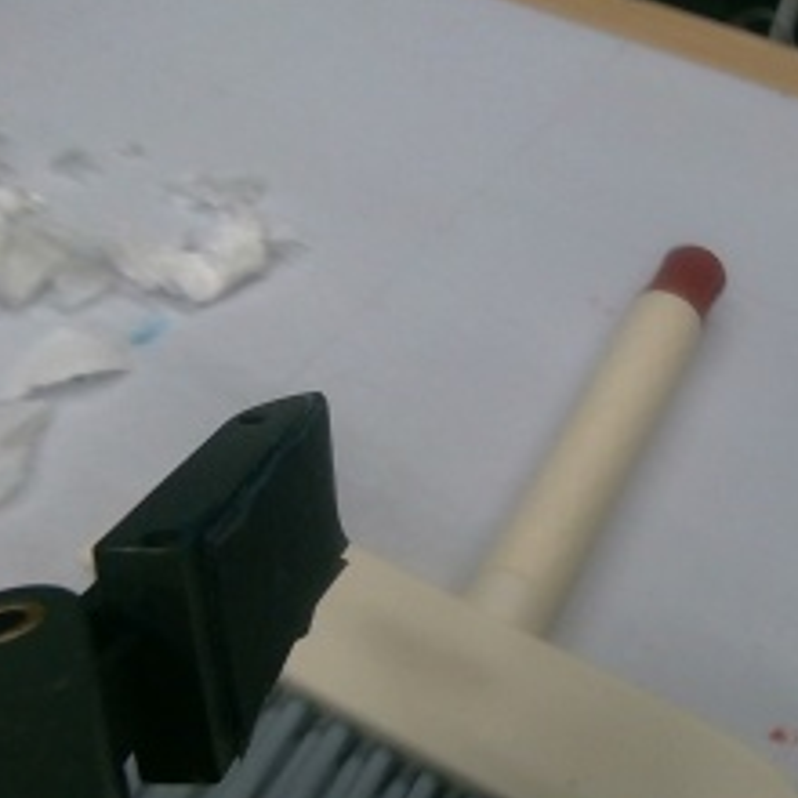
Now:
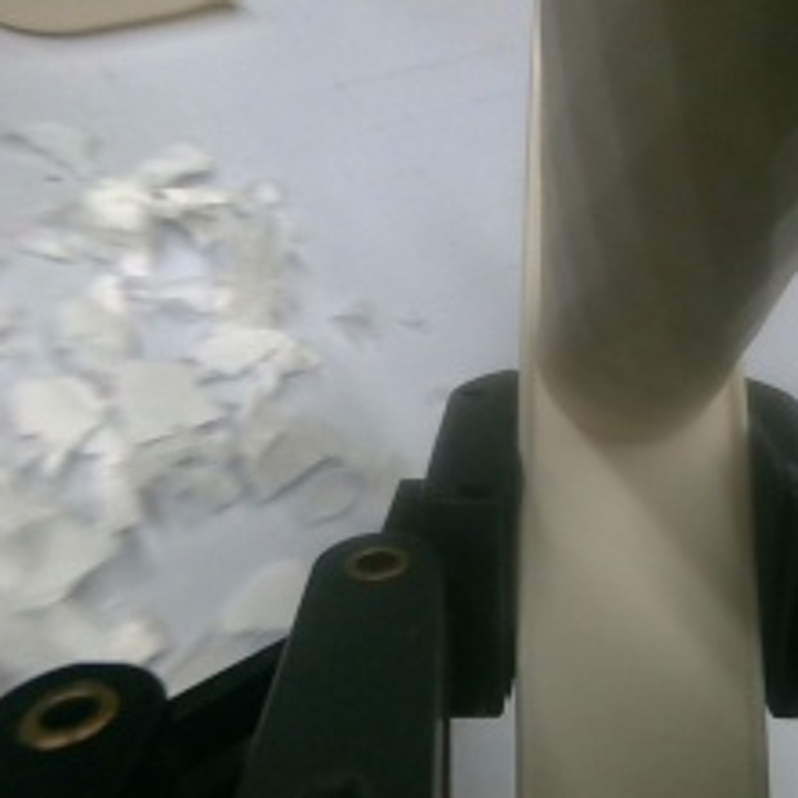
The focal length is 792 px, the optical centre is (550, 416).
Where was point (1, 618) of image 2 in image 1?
out of view
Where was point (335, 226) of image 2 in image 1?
[28, 101]
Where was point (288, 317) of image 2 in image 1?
[0, 175]
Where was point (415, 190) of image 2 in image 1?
[102, 57]
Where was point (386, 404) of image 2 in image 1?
[122, 212]
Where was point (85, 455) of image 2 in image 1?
out of view
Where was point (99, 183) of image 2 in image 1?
out of view
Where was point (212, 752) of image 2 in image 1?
on the gripper
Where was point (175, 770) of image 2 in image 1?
on the gripper
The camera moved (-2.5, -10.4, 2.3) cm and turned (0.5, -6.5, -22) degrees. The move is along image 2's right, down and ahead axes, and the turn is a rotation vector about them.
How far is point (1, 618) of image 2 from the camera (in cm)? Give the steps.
In image 1: out of view, so can't triangulate
Estimated depth ≈ 18.7 cm
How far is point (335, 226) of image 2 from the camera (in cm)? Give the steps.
In image 1: (28, 101)
Lens distortion: small
With the camera's turn undone = (28, 101) rotated by (-0.5, 6.5, 22) degrees = (290, -20)
Disparity in y = -20 - 226 = -246 px
Pixels from centre = -20 - 416 = -436 px
Depth = (focal length · move down - pixels from centre · move ahead) / disparity = (792 · (-10.4) - (-436) · 2.3) / (-246) = (-8236.8 - (-1002.8)) / (-246) = -7234 / (-246) = 29.4 cm
